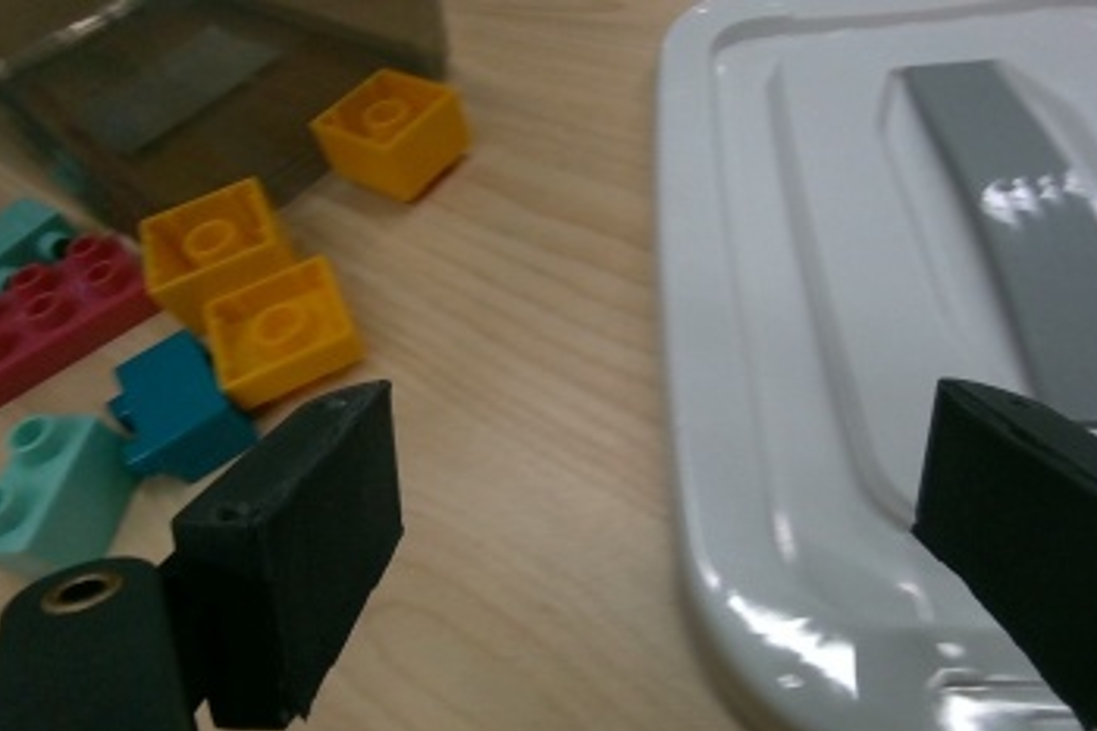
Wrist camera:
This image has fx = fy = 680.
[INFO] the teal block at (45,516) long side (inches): 1.3
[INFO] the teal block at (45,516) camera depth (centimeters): 13.4
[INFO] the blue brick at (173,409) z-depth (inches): 5.9
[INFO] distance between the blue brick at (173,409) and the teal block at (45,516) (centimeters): 3.0
